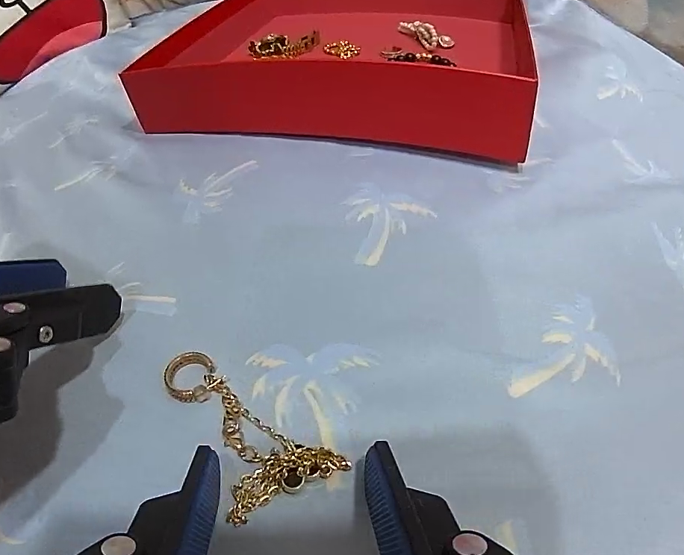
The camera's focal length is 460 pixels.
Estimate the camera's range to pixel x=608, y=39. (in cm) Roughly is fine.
Close to 31 cm.
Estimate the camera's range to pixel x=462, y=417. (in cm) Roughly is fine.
Close to 13 cm.
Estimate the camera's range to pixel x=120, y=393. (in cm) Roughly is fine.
Close to 14 cm.
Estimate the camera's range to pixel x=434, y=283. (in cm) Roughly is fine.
Close to 18 cm.
